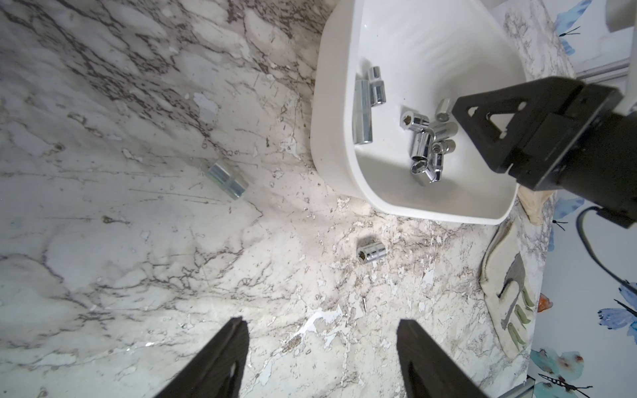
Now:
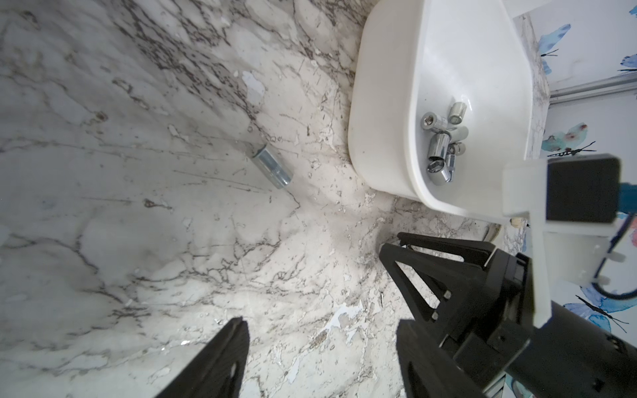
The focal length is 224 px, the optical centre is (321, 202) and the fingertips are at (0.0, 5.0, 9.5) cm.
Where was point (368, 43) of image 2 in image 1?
[323, 51]
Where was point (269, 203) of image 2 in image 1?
[229, 213]
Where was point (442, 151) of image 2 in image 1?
[425, 151]
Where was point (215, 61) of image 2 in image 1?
[165, 87]
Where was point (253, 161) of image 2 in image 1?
[206, 175]
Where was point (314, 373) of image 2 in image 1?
[288, 376]
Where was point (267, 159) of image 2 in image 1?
[218, 173]
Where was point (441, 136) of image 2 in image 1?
[423, 135]
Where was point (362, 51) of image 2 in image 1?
[319, 59]
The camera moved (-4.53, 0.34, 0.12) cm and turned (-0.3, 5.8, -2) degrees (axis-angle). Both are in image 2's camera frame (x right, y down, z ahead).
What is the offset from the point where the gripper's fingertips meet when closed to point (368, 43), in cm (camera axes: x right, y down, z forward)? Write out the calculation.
In image 1: (323, 51)
Lens distortion: small
Corrected for the turn = (323, 51) rotated by (0.3, -5.8, 2) degrees = (306, 49)
Shift in x = 306 - 368 = -62 px
Pixels from centre = 306 - 321 = -15 px
Depth = (focal length * move right - pixels from centre * move ahead) / shift = (224 * (-4.53) - (-15) * 0.12) / (-62) = (-1014.72 - (-1.8)) / (-62) = -1012.92 / (-62) = 16.3 cm
Right of the camera ≈ 3.4 cm
Down from the camera ≈ -10.9 cm
Offset = (right, down, depth) - fingertips = (3.4, -10.9, 16.3) - (0.0, 5.0, 9.5) = (3.4, -15.9, 6.8) cm
Is that point where the fingertips would close? no
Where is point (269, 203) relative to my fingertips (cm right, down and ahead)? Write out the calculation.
In image 1: (229, 213)
Lens distortion: small
Corrected for the turn = (229, 213) rotated by (0.3, -5.8, 2) degrees = (201, 209)
Shift in x = 201 - 269 = -68 px
Pixels from centre = 201 - 321 = -120 px
Depth = (focal length * move right - pixels from centre * move ahead) / shift = (224 * (-4.53) - (-120) * 0.12) / (-68) = (-1014.72 - (-14.4)) / (-68) = -1000.32 / (-68) = 14.7 cm
Right of the camera = (x - centre x) * depth / focal length = (269 - 321) * 14.7 / 224 = -3.4 cm
Down from the camera = (y - centre y) * depth / focal length = (203 - 202) * 14.7 / 224 = 0.1 cm
Offset = (right, down, depth) - fingertips = (-3.4, 0.1, 14.7) - (0.0, 5.0, 9.5) = (-3.4, -4.9, 5.2) cm
Is that point where the fingertips would close? no
